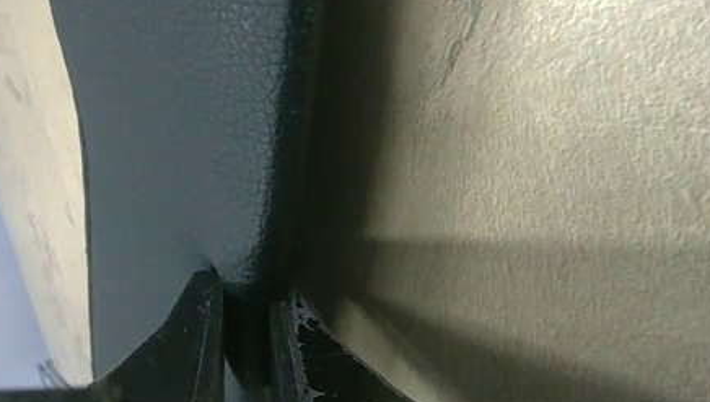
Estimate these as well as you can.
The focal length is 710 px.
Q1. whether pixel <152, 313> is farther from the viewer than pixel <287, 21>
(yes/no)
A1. yes

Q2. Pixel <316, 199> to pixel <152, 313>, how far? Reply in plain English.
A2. The vector from pixel <316, 199> to pixel <152, 313> has a length of 2.1 inches.

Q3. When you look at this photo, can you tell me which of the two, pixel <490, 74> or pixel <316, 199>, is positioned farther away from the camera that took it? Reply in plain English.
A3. Between pixel <490, 74> and pixel <316, 199>, the one lying at greater depth is pixel <316, 199>.

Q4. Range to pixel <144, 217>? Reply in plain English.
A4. The distance between the lens and pixel <144, 217> is 6.4 inches.

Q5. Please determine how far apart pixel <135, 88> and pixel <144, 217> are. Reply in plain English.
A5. From pixel <135, 88> to pixel <144, 217> it is 1.3 inches.

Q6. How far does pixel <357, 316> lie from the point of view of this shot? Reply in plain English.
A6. From where the picture was taken, pixel <357, 316> is about 6.1 inches away.

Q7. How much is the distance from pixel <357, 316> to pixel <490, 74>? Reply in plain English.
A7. The segment joining pixel <357, 316> and pixel <490, 74> has a length of 2.8 inches.

